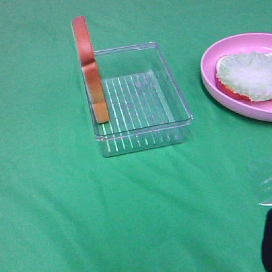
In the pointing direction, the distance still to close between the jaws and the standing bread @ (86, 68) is 33.4 cm.
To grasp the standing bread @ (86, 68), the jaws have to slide left.
